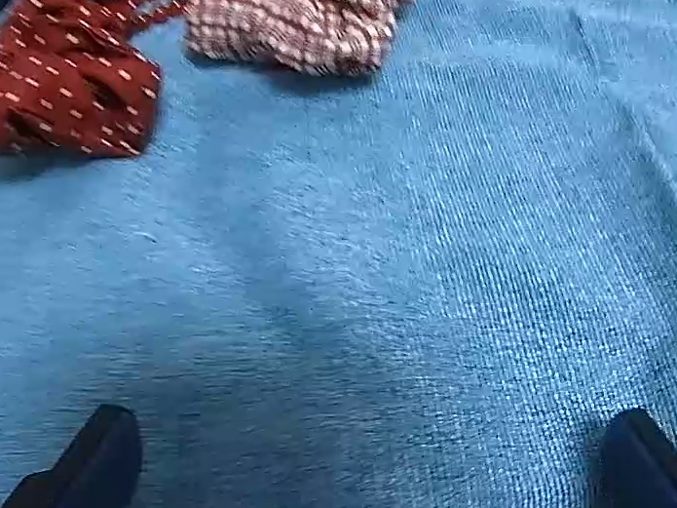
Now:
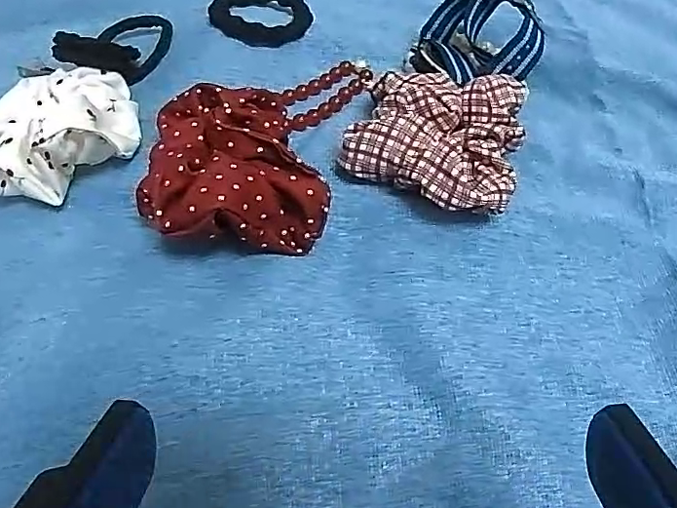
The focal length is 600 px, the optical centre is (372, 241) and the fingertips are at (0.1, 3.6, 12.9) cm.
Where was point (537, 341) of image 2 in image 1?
[436, 227]
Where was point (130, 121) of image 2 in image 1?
out of view
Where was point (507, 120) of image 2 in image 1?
out of view
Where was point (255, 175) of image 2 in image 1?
[63, 67]
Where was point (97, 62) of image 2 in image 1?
out of view
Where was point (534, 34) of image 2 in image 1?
out of view
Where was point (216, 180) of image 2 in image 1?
[14, 80]
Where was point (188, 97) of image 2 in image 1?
[17, 5]
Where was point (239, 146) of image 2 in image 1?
[49, 40]
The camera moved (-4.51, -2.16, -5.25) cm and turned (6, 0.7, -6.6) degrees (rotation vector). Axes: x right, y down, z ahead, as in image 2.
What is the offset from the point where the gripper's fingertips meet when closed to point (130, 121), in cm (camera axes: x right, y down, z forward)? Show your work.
Match in image 1: out of view, so can't triangulate
Depth: about 25.3 cm
Right of the camera: about -11.0 cm
Down from the camera: about -5.5 cm
From the fingertips = (right, down, depth) - fingertips = (-11.0, -5.5, 25.3) - (0.1, 3.6, 12.9) = (-11.1, -9.1, 12.4) cm
Is that point where the fingertips would close? no
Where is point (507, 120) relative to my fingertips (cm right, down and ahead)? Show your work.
Match in image 1: out of view, so can't triangulate
Depth: about 25.9 cm
Right of the camera: about 6.0 cm
Down from the camera: about -5.4 cm
From the fingertips = (right, down, depth) - fingertips = (6.0, -5.4, 25.9) - (0.1, 3.6, 12.9) = (5.9, -9.0, 13.0) cm
Is that point where the fingertips would close? no
